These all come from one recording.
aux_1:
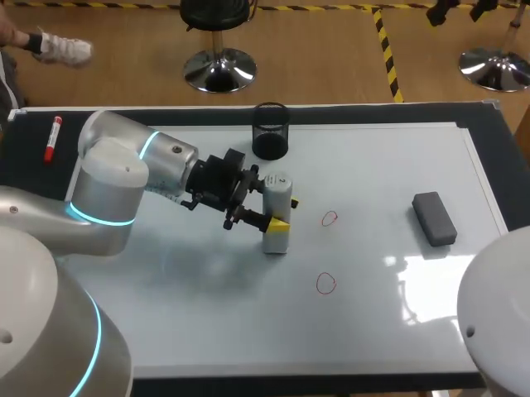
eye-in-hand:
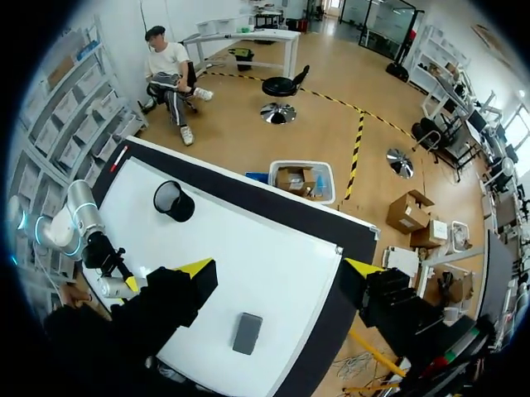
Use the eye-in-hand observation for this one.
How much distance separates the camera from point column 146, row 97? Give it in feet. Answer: 5.6
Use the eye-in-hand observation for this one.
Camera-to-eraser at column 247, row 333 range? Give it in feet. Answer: 1.0
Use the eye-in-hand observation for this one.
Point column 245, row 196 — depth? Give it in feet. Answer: 1.6
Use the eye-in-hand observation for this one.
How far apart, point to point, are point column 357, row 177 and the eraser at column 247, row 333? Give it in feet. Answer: 4.8
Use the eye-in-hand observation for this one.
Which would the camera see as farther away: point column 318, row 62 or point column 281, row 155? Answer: point column 318, row 62
